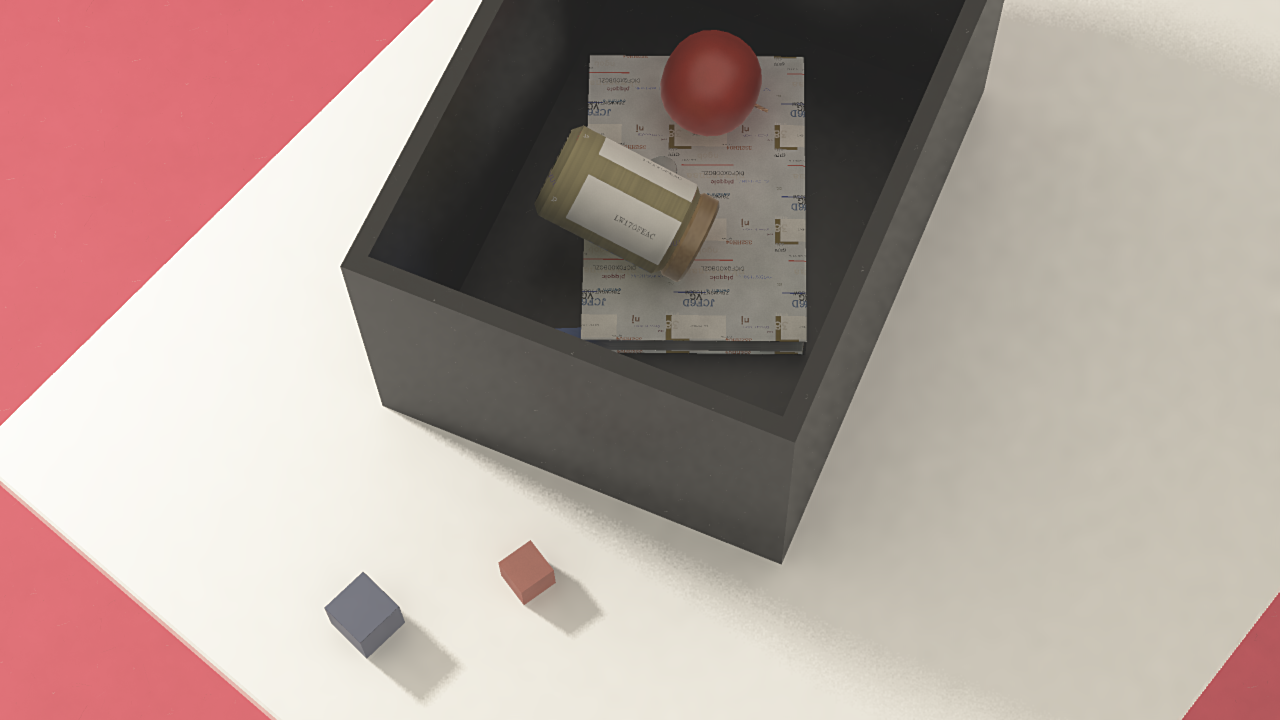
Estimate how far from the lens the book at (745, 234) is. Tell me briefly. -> Roughly 1.67 m from the viewpoint.
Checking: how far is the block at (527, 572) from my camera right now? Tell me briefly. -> 1.57 m, roughly.
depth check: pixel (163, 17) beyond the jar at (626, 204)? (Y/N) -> Y.
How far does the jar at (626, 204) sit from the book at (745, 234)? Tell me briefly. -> Straight line: 0.11 m.
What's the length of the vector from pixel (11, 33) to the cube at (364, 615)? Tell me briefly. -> roughly 1.26 m
